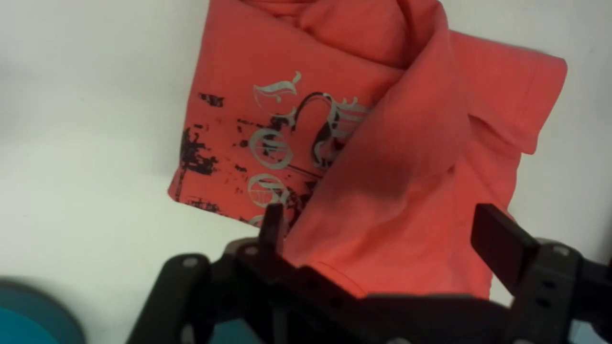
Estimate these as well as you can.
Quick one: depth of the point at x=547, y=170?
Answer: Approximately 274 mm.
the depth at the point at x=474, y=237?
Answer: It's 158 mm away.
What depth would a depth sensor at the camera report for the point at x=96, y=286?
Answer: The camera is 267 mm from the point at x=96, y=286.
please estimate depth for the point at x=529, y=129
Answer: Roughly 242 mm.
distance from camera to the point at x=572, y=177?
Answer: I'd estimate 278 mm.
How far is the point at x=387, y=325 from me, looking through this camera?
Answer: Looks like 75 mm.
What's the depth of the point at x=508, y=52 in this frame?
Answer: Somewhere near 229 mm.
